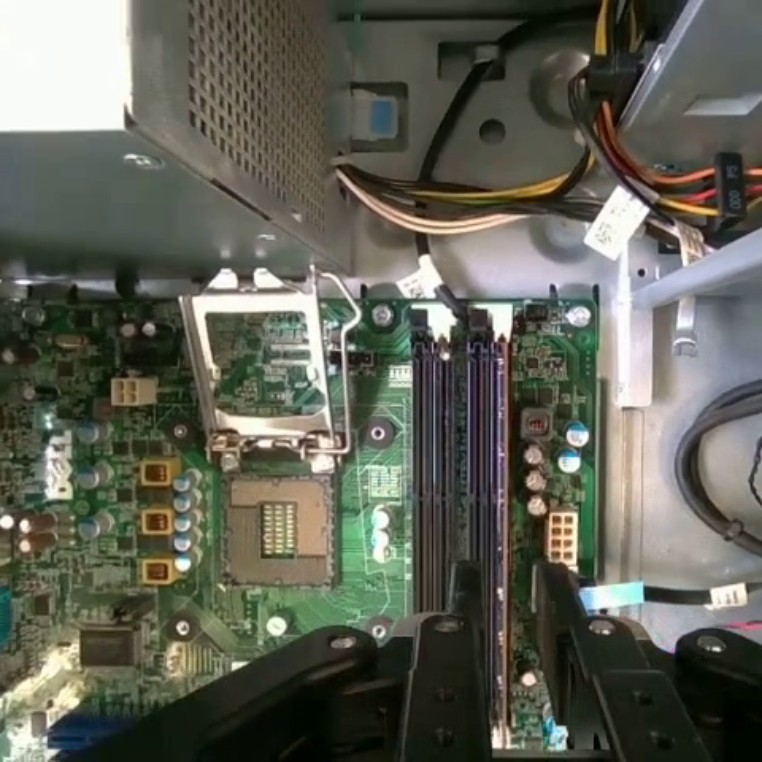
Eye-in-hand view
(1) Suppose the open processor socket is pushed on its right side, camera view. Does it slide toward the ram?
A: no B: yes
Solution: A: no
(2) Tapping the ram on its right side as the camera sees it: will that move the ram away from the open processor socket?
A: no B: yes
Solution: A: no
